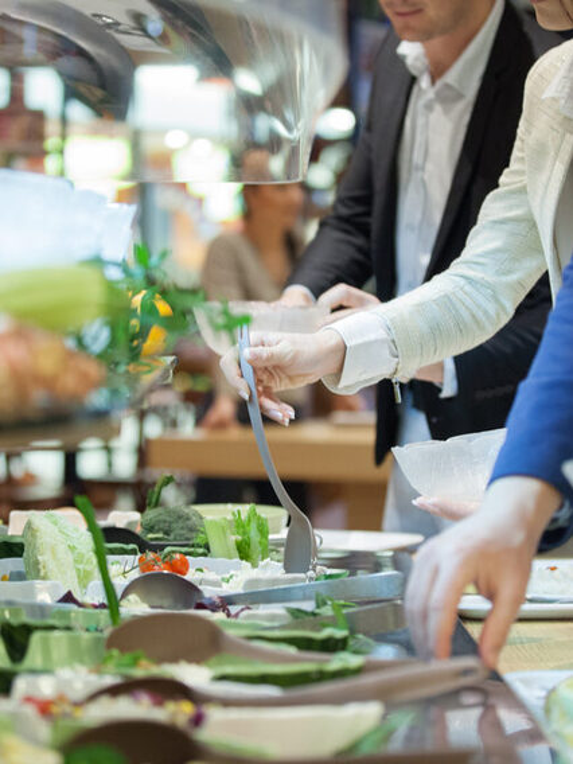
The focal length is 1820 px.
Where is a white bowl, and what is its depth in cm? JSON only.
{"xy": [258, 320], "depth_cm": 225.2}
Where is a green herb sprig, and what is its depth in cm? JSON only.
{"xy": [100, 557], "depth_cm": 163.4}
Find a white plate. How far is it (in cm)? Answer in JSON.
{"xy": [367, 540], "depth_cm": 266.4}
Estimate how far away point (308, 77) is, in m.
2.235
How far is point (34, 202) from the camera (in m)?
1.511
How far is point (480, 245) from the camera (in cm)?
237.4
